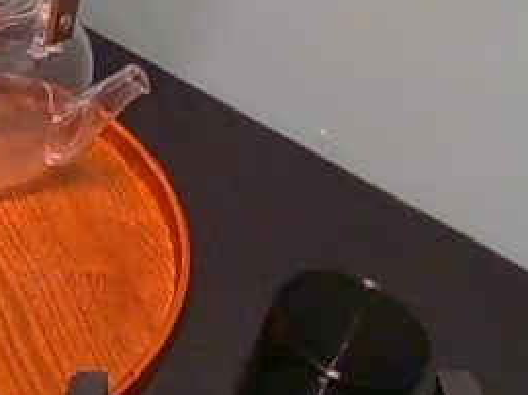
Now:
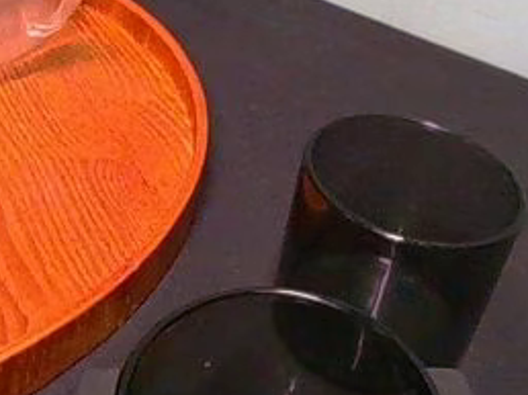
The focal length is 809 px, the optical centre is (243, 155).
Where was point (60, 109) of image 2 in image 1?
[67, 225]
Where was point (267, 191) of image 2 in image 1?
[232, 311]
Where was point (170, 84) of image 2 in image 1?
[157, 208]
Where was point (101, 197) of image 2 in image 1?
[103, 308]
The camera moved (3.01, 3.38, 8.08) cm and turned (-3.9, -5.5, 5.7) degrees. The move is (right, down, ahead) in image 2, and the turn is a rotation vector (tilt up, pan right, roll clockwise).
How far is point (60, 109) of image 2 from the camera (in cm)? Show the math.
In image 1: (67, 225)
Lens distortion: small
Without the rotation = (67, 225) rotated by (3.9, 5.5, -5.7) degrees = (152, 182)
Shift in x = 152 - 60 = 92 px
Pixels from centre = 152 - 243 = -91 px
Depth = (focal length * move right - pixels from centre * move ahead) / shift = (809 * 3.01 - (-91) * 8.08) / 92 = (2435.09 - (-735.28)) / 92 = 3170.37 / 92 = 34.5 cm
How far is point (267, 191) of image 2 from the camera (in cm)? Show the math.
In image 1: (232, 311)
Lens distortion: small
Without the rotation = (232, 311) rotated by (3.9, 5.5, -5.7) degrees = (322, 252)
Shift in y = 252 - 191 = 61 px
Pixels from centre = 252 - 155 = 97 px
Depth = (focal length * move down - pixels from centre * move ahead) / shift = (809 * 3.38 - 97 * 8.08) / 61 = (2734.42 - 783.76) / 61 = 1950.66 / 61 = 32.0 cm
